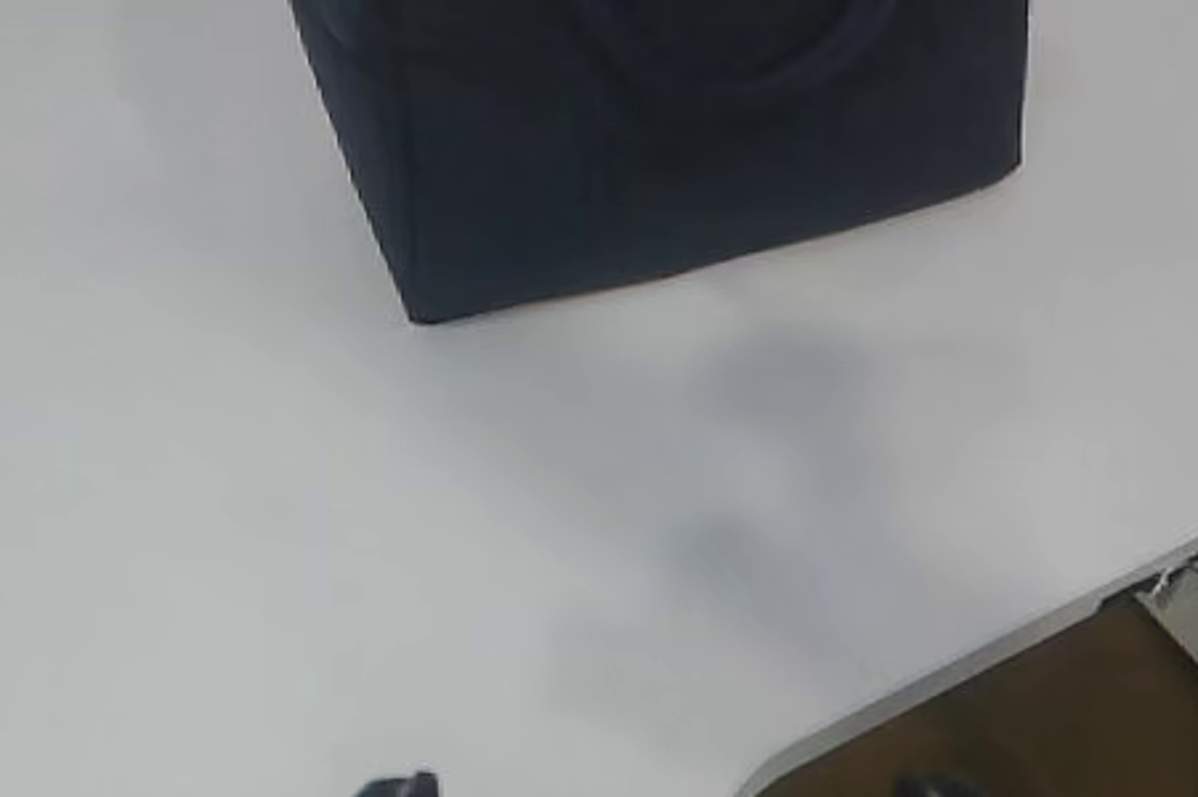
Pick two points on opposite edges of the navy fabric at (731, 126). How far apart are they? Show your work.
Real size: about 24.4 cm
Opposite edges: (336, 126), (1018, 126)
Apparent size = 1018 - 336 = 682 px
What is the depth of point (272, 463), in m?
0.411
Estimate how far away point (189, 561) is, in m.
0.386
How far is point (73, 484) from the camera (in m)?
0.403
